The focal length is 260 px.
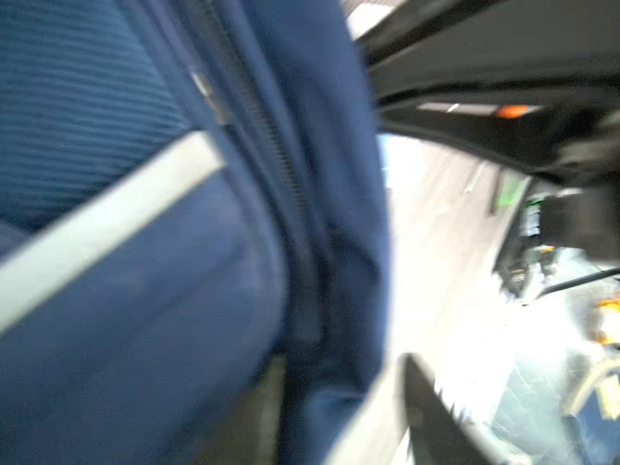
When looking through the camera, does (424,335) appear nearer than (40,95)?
No

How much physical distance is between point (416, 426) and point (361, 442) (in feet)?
0.614

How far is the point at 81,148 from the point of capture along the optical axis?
67mm

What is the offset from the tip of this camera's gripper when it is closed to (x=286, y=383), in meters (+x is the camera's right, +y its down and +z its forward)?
(-0.018, 0.007, 0.009)

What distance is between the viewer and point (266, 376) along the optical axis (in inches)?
3.18

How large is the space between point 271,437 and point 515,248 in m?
0.364

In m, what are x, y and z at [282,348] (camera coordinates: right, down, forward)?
(-0.011, 0.046, 0.114)

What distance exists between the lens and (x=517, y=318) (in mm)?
334

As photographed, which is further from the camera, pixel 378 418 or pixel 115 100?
pixel 378 418

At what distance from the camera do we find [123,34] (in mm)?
69

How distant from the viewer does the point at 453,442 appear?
0.056 metres

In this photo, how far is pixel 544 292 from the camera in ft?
1.189

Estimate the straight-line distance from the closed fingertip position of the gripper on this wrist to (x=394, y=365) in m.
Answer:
0.171

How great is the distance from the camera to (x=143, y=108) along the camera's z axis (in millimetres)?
71

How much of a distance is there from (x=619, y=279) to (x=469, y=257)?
0.585 m

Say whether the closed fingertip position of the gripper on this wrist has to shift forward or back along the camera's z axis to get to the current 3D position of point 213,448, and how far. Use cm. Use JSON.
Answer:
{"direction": "back", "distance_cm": 3.5}

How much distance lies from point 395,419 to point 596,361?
0.518m

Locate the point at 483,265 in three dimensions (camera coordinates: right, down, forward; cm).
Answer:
(20.8, 3.7, 29.3)

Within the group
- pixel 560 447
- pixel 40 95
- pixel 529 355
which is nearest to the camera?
pixel 40 95

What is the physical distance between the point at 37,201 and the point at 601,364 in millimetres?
749

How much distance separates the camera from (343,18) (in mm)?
66

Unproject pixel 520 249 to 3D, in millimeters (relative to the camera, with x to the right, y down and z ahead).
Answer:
(279, 21, 318)

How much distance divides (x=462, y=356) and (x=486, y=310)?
2.48 inches

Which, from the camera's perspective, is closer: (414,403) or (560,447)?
(414,403)

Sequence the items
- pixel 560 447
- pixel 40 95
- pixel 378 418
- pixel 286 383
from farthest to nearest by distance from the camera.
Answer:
pixel 560 447 > pixel 378 418 > pixel 286 383 > pixel 40 95

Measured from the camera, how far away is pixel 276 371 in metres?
0.090

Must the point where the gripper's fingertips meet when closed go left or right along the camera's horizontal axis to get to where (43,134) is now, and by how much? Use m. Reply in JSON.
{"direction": "left", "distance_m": 0.069}
